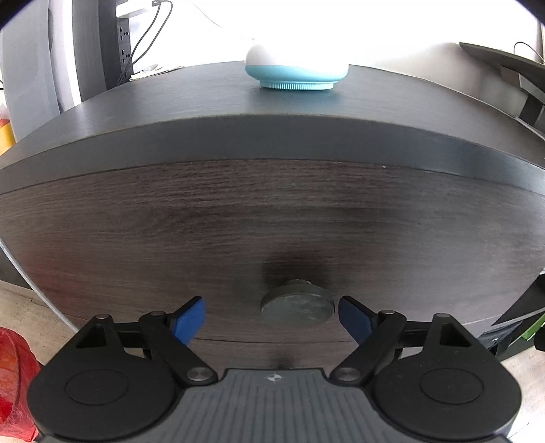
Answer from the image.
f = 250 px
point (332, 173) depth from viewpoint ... 10.3 cm
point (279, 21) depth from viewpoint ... 36.3 cm
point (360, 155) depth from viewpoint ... 9.6 cm
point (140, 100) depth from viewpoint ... 13.6 cm
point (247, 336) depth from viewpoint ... 21.3 cm
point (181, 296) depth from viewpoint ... 17.2 cm
